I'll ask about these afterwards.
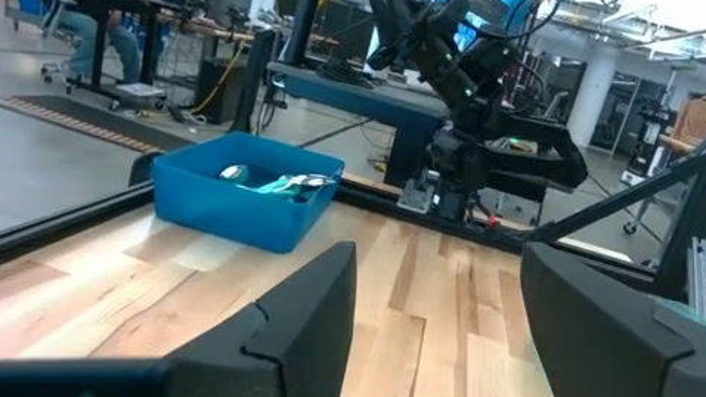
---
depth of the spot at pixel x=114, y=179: 9.7 feet
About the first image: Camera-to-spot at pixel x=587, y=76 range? 14.6 feet
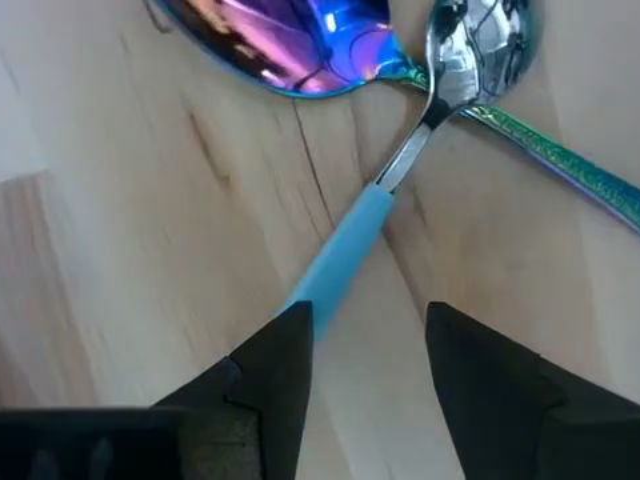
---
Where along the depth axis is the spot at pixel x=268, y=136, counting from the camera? 0.4 feet
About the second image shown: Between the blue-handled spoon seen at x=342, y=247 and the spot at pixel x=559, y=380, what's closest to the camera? the spot at pixel x=559, y=380
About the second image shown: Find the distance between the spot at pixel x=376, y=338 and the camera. 0.4 feet
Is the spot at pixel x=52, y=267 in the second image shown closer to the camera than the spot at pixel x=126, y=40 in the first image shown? yes
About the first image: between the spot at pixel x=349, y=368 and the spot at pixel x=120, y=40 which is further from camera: the spot at pixel x=120, y=40
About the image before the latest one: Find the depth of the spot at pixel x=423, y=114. 3.7 feet
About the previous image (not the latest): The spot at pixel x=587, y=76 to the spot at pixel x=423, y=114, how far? 13.4 feet
